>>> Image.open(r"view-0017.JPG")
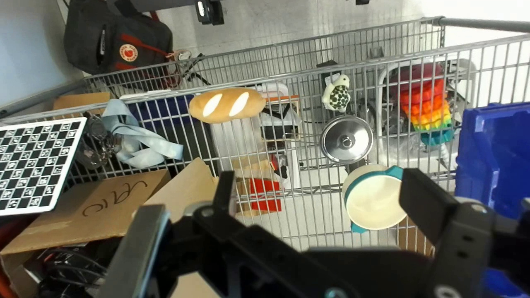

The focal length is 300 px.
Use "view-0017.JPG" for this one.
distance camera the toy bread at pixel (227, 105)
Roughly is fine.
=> About 54 cm.
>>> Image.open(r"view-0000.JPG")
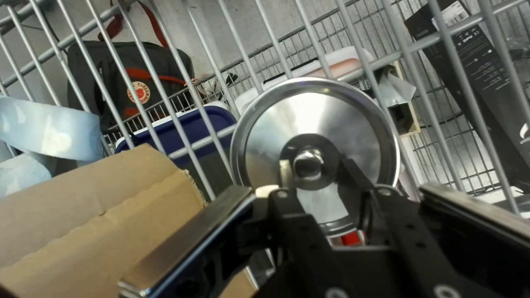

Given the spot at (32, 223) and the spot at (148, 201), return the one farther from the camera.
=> The spot at (148, 201).
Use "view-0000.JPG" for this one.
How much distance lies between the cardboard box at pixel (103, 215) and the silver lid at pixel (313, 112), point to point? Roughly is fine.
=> About 13 cm.
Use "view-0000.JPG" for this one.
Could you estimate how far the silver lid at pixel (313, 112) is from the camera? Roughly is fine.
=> About 18 cm.
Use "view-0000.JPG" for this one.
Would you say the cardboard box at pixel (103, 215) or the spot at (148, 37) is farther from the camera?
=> The spot at (148, 37).
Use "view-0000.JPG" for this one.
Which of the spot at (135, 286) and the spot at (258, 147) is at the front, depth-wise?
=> The spot at (135, 286).
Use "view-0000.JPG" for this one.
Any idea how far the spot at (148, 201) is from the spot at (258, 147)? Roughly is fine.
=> About 8 cm.
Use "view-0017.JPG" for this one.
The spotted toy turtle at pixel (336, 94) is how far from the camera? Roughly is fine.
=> About 55 cm.
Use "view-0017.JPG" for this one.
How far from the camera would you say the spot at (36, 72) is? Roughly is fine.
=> About 107 cm.
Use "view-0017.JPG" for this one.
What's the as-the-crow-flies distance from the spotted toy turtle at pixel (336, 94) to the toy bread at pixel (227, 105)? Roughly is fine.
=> About 20 cm.
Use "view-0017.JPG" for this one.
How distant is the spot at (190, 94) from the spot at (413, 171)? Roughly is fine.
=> About 52 cm.
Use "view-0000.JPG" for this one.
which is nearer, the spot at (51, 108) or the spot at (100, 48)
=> The spot at (51, 108).
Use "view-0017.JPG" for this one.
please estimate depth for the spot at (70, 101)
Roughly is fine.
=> About 107 cm.
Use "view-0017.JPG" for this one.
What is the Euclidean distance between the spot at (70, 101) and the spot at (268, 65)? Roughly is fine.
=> About 74 cm.
